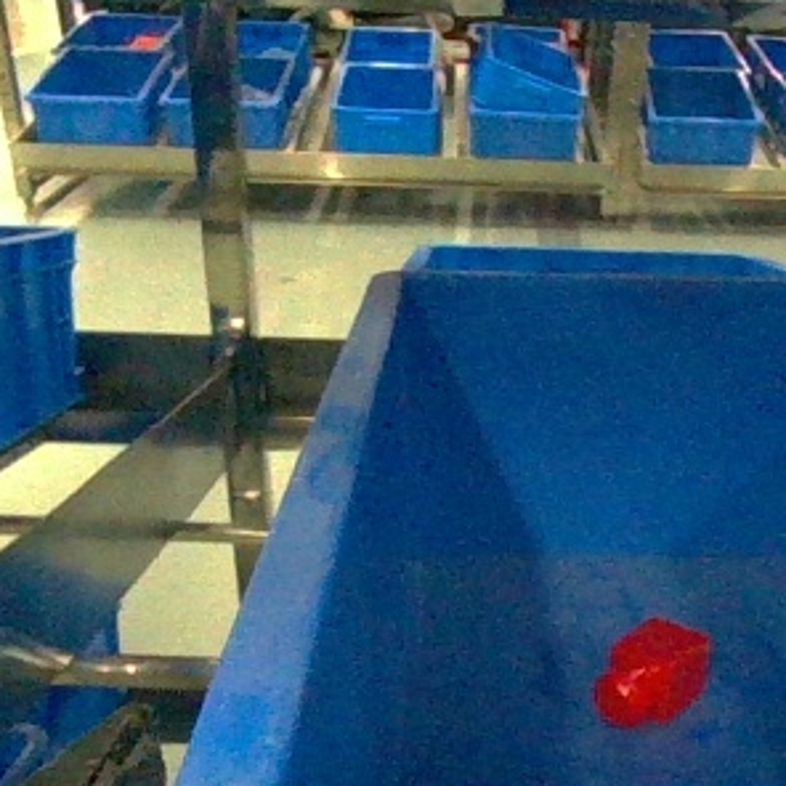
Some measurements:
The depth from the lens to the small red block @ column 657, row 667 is 48.7 cm.
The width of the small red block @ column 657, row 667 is 4.8 cm.
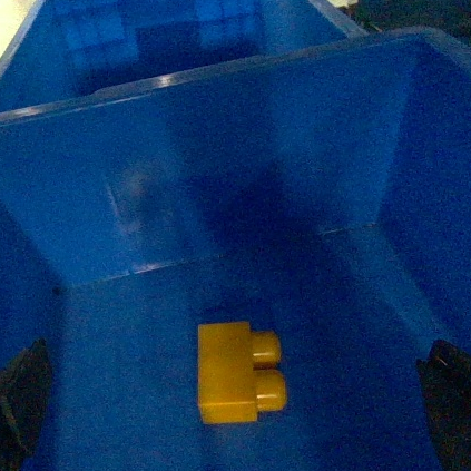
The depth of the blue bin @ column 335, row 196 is 38.7 cm.
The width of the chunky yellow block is 5.6 cm.
